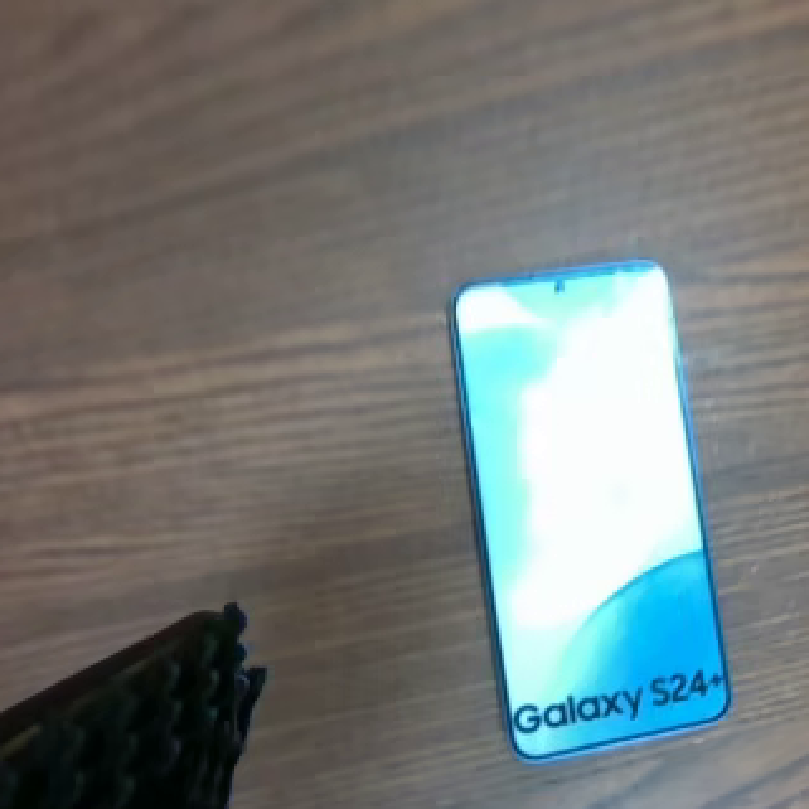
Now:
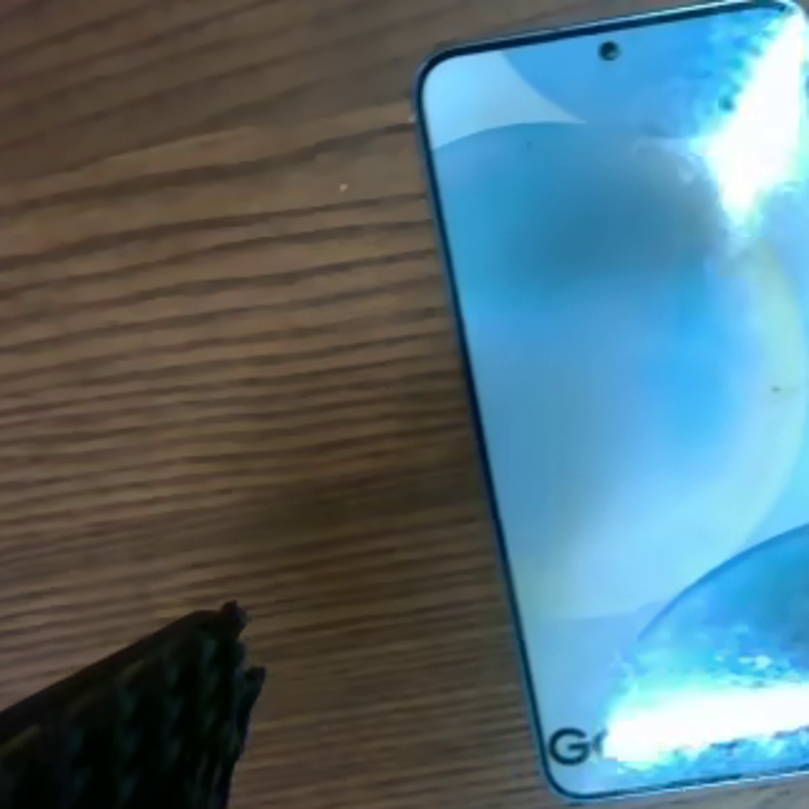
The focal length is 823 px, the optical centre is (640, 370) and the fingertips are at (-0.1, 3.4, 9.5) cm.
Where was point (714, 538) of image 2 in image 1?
[618, 568]
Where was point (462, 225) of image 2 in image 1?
[476, 381]
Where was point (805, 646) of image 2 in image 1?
[676, 644]
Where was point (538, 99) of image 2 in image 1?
[522, 312]
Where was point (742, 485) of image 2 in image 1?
[635, 535]
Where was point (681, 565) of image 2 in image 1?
[598, 587]
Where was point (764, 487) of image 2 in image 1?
[648, 535]
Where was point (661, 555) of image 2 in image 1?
[587, 582]
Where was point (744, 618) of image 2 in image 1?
[638, 624]
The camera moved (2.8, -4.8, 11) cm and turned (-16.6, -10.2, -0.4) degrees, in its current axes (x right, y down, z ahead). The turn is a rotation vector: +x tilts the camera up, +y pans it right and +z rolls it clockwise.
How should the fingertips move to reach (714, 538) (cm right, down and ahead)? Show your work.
Same point in image 1: (618, 568)
Lens distortion: small
With the camera's turn undone = (618, 568) rotated by (16.6, 10.2, 0.4) degrees = (765, 326)
Parallax in y = 326 − 538 = -212 px
Pixels from centre = 326 − 370 = -44 px
Depth = (focal length × move down − pixels from centre × move ahead) ÷ parallax = (823 × (-4.8) − (-44) × 11) ÷ (-212) = (-3950.4 − (-484)) ÷ (-212) = -3466.4 ÷ (-212) = 16.4 cm
Right of the camera = (x − centre x) × depth ÷ focal length = (714 − 640) × 16.4 ÷ 823 = 1.5 cm
Down from the camera = (y − centre y) × depth ÷ focal length = (538 − 370) × 16.4 ÷ 823 = 3.3 cm
Offset = (right, down, depth) − fingertips = (1.5, 3.3, 16.4) − (-0.1, 3.4, 9.5) = (1.6, -0.1, 6.9) cm
Between the fingers? no
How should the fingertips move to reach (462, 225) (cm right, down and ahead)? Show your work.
Same point in image 1: (476, 381)
Lens distortion: small
With the camera's turn undone = (476, 381) rotated by (16.6, 10.2, 0.4) degrees = (623, 137)
Parallax in x = 623 − 462 = 161 px
Pixels from centre = 623 − 640 = -17 px
Depth = (focal length × move right − pixels from centre × move ahead) ÷ parallax = (823 × 2.8 − (-17) × 11) ÷ 161 = (2304.4 − (-187)) ÷ 161 = 2491.4 ÷ 161 = 15.5 cm
Right of the camera = (x − centre x) × depth ÷ focal length = (462 − 640) × 15.5 ÷ 823 = -3.4 cm
Down from the camera = (y − centre y) × depth ÷ focal length = (225 − 370) × 15.5 ÷ 823 = -2.7 cm
Offset = (right, down, depth) − fingertips = (-3.4, -2.7, 15.5) − (-0.1, 3.4, 9.5) = (-3.3, -6.1, 6.0) cm
Between the fingers? no
